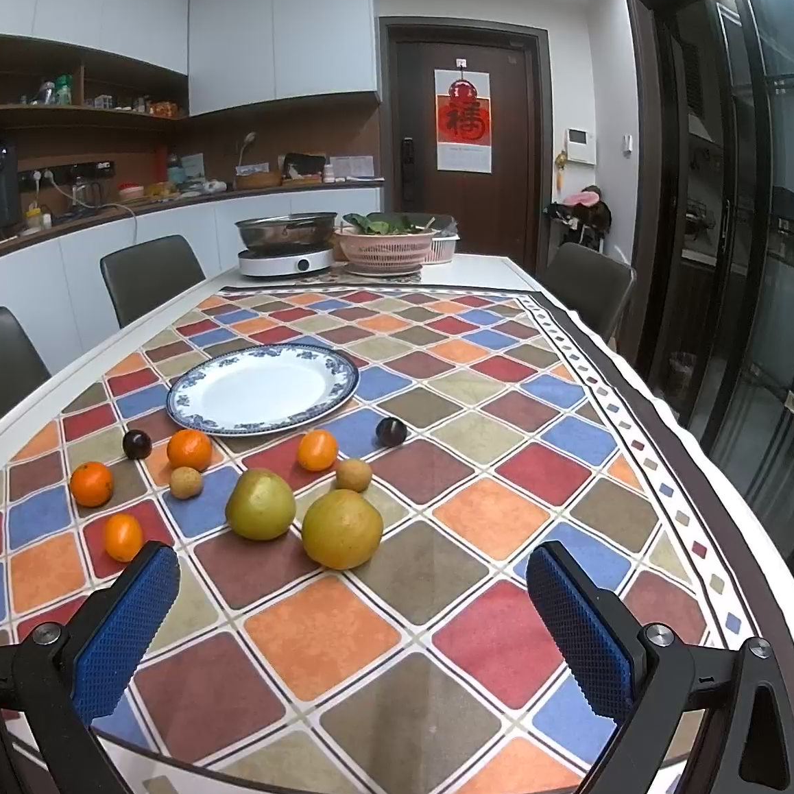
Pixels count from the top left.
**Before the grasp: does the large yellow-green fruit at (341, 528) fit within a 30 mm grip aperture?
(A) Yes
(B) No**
B

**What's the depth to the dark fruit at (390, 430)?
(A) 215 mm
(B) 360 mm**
B

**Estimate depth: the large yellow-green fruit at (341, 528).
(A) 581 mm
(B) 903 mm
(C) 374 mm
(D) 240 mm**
D

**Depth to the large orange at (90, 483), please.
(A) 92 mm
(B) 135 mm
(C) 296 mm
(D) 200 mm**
C

